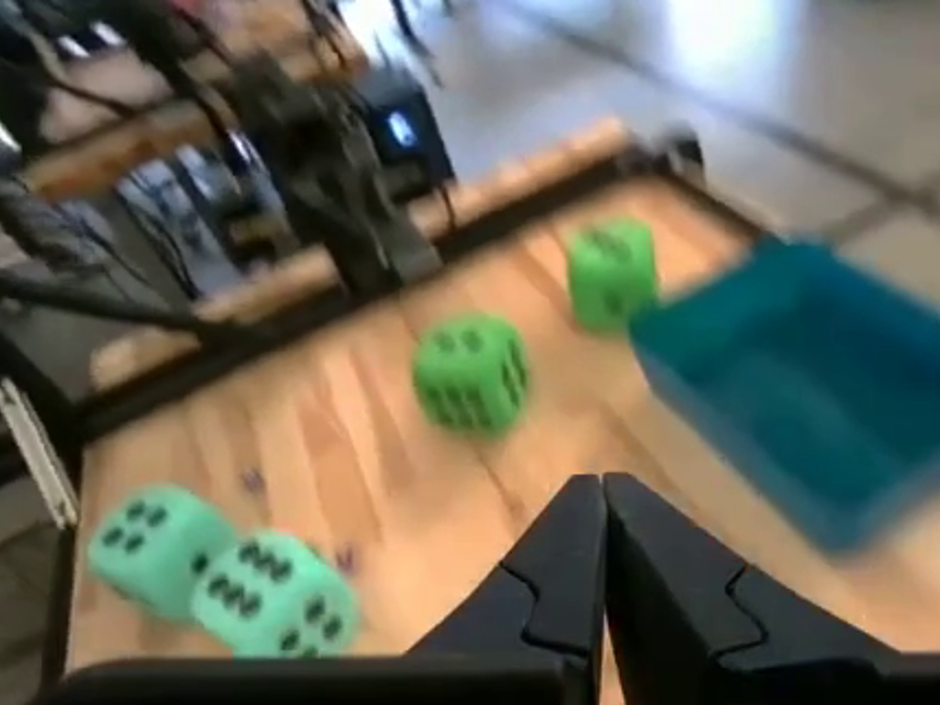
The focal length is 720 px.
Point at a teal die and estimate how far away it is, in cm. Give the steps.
Location: (165, 534)
Endpoints: (127, 598), (192, 494)
Size in pixels = √((192 - 127)² + (598 - 494)²) = 123 px
Real size ≈ 8.8 cm
Depth = focal length × real size / size in pixels = 720 × 8.8 / 123 = 51.5 cm
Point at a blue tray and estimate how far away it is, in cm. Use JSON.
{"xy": [848, 396], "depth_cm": 56.6}
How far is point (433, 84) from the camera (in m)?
3.576
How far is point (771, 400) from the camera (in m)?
0.585
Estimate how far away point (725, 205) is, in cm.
78.0
